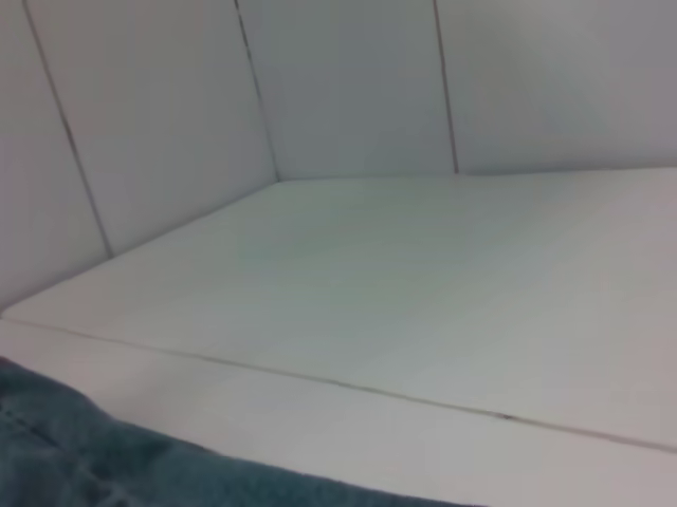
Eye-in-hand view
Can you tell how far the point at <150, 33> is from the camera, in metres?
0.955 m
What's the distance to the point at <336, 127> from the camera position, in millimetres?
1095 mm
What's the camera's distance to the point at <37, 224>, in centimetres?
86.0 cm
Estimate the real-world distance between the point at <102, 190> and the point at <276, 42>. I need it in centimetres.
39.2 cm
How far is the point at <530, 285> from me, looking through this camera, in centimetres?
60.3 cm
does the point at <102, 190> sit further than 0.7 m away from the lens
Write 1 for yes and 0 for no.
1
